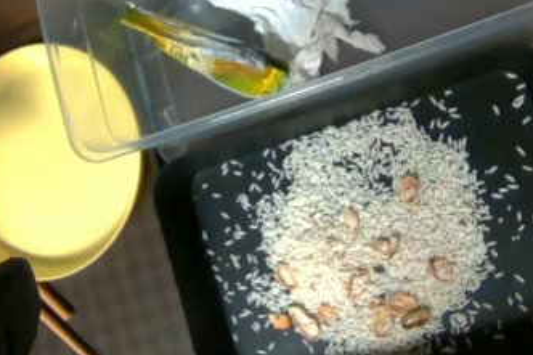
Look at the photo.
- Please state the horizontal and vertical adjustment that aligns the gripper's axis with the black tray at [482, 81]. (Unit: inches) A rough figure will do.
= right: 5 and down: 2
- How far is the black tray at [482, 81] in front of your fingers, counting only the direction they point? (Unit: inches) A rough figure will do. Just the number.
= 10
